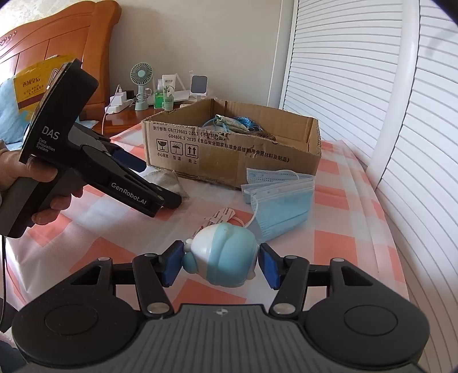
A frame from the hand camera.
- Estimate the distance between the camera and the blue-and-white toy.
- About 11.6 cm.
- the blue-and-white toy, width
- roughly 4.4 cm
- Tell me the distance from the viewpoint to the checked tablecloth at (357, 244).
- I'd say 21.6 cm.
